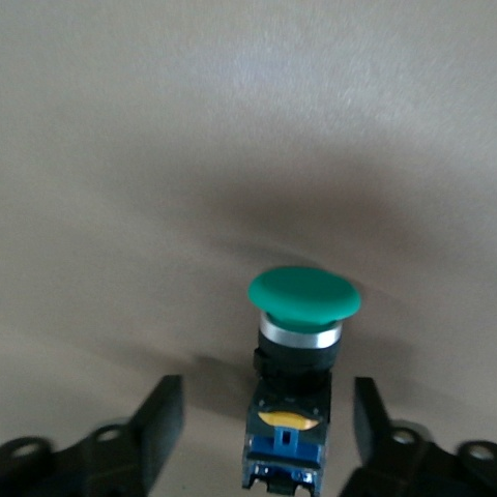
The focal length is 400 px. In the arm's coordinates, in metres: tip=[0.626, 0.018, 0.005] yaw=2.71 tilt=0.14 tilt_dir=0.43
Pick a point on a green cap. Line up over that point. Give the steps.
Green cap: at (303, 292)
Where the gripper would land: (271, 395)
Gap right in the image: about 0.015 m
Gap up in the image: about 0.050 m
Image right, in the arm's axes = (cos(yaw), sin(yaw)) = (cos(2.71), sin(2.71)) = (-0.908, 0.418)
Image up, in the arm's axes = (-sin(yaw), cos(yaw)) = (-0.418, -0.908)
Move = gap right * image right + gap up * image up = 0.015 * (-0.908, 0.418) + 0.050 * (-0.418, -0.908) = (-0.035, -0.039) m
New position = tip + move = (0.626, 0.018) + (-0.035, -0.039) = (0.591, -0.021) m
Distance to move = sqrt((-0.035)^2 + (-0.039)^2) = 0.052 m
Lined up before the move (within 0.02 m)? 0.052 >= 0.02, so no
